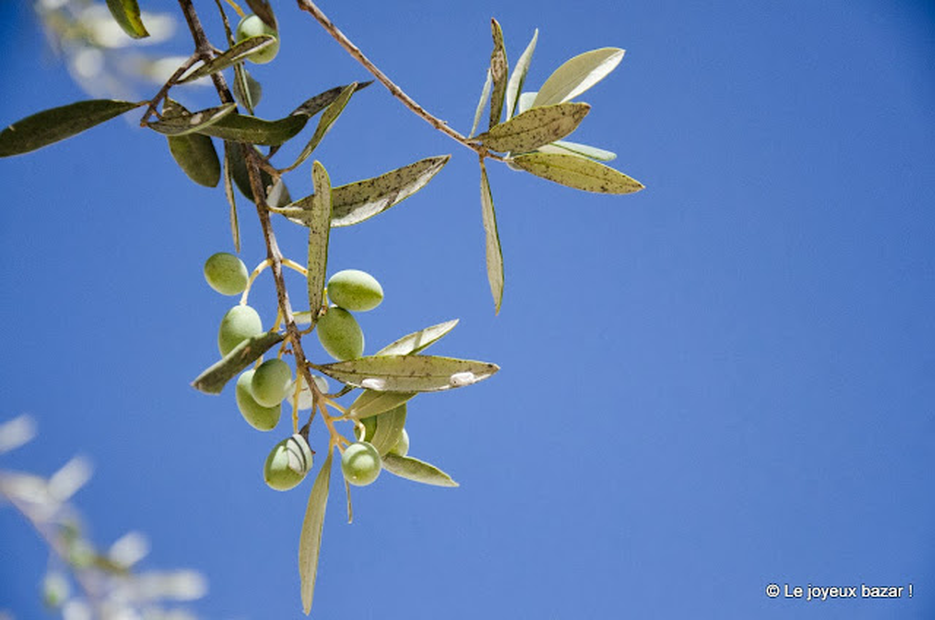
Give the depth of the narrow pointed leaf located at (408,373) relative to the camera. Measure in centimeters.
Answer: I'd say 41 centimeters.
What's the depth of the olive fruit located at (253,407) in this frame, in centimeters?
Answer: Maybe 42 centimeters.
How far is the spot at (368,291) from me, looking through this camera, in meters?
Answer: Maybe 0.43 meters.
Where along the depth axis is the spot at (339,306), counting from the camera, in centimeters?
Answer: About 44 centimeters.
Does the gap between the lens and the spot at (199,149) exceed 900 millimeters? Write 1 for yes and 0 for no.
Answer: 0
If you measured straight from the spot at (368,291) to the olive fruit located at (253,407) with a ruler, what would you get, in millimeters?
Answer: Estimated: 52 millimeters.
